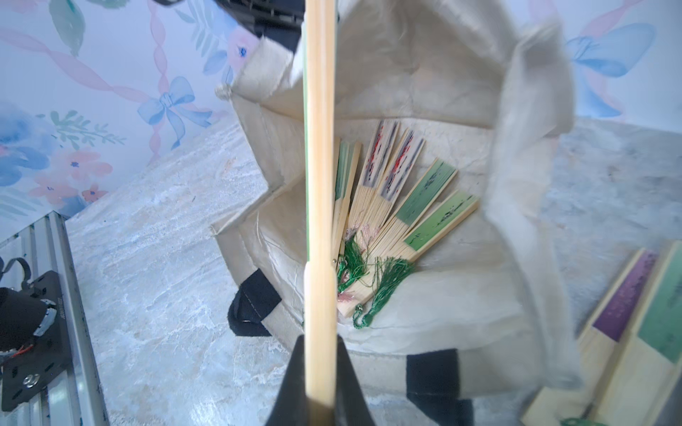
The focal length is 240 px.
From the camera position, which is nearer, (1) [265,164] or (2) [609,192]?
(1) [265,164]

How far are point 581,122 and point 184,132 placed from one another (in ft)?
2.79

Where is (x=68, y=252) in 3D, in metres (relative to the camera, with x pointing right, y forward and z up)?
(-0.484, 0.442, -0.068)

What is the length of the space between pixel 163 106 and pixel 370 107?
55.8 centimetres

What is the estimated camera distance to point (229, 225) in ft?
0.71

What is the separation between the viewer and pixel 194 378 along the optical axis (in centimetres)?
26.3

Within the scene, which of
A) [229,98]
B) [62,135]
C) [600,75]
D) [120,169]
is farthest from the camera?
[120,169]

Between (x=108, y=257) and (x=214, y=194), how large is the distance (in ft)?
0.65

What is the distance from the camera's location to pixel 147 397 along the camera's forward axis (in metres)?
0.26

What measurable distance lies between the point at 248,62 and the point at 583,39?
49.5cm

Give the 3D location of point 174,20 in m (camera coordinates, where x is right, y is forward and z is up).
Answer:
(-0.360, 0.556, 0.419)

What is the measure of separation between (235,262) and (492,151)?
20.7 centimetres

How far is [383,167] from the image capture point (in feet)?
1.07

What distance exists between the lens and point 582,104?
0.39 m

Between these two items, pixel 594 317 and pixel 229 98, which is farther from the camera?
pixel 594 317

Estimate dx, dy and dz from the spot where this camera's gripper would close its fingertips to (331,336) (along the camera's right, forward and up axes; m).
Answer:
(0.000, -0.029, 0.019)

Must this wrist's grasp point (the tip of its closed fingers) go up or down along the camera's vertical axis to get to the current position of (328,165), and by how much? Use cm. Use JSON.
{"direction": "up", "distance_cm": 6.3}

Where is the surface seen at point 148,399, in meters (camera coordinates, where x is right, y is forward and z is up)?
(-0.198, 0.261, -0.190)

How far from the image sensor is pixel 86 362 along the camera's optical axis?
0.30 m

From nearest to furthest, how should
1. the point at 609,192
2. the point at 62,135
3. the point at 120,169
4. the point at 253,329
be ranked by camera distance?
the point at 253,329, the point at 609,192, the point at 62,135, the point at 120,169

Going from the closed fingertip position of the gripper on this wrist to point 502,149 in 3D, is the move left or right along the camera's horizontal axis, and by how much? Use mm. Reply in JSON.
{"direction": "right", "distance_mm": 73}

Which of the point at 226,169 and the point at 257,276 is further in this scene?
the point at 226,169

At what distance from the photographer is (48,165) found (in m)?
0.50

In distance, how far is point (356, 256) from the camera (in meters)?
0.28

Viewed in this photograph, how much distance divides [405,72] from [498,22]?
0.17 meters

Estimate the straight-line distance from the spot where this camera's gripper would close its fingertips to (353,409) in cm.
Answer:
3.6

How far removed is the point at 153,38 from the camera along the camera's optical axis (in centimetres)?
54.1
